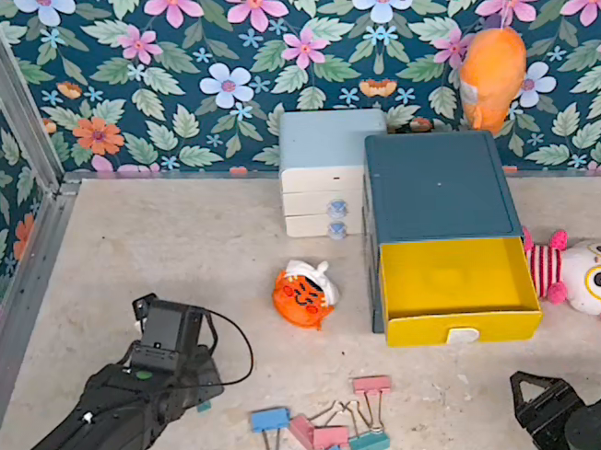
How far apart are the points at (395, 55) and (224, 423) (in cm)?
62.3
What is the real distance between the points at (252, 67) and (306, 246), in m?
0.30
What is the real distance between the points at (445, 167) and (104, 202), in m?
0.63
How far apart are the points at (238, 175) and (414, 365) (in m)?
0.51
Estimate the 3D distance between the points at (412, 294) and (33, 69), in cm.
71.2
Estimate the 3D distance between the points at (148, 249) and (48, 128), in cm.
29.5
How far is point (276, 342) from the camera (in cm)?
101.3
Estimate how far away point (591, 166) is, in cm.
126.0
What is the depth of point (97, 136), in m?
1.21
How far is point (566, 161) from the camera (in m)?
1.25
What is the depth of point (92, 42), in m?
1.05
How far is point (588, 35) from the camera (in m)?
1.05
